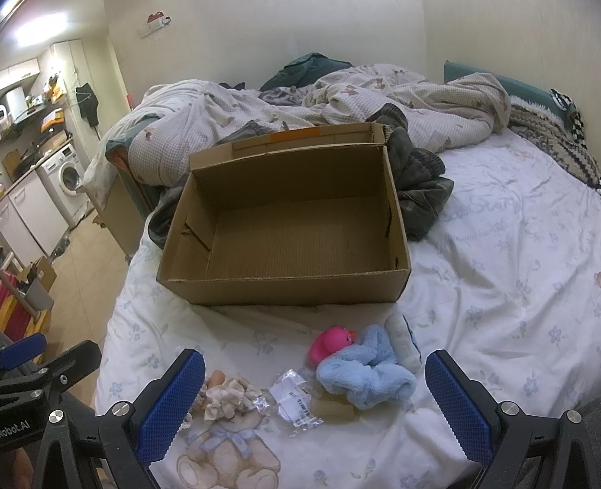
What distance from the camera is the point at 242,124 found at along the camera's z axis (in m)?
0.617

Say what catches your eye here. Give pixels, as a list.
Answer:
- clear plastic wrapper (293, 399)

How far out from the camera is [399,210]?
268mm

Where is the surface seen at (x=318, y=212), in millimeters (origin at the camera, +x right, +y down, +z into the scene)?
(28, -50, 414)

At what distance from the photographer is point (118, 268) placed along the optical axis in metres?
1.325

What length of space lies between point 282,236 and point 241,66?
62.57 inches

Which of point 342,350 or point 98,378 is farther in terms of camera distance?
point 98,378

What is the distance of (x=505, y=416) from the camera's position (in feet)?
0.158

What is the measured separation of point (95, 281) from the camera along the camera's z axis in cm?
130.0

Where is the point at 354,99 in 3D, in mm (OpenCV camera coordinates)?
(124, -353, 568)

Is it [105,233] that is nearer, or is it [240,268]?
[240,268]

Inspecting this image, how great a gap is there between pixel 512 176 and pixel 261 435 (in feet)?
2.395

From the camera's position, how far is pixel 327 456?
0.616 ft

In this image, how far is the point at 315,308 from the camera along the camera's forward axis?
0.323 m

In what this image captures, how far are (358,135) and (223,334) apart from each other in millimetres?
422

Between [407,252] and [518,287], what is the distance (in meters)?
0.199

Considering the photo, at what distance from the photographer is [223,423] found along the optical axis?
8.84 inches

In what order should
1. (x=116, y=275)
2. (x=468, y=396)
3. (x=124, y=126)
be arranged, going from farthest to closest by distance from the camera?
(x=116, y=275) → (x=124, y=126) → (x=468, y=396)
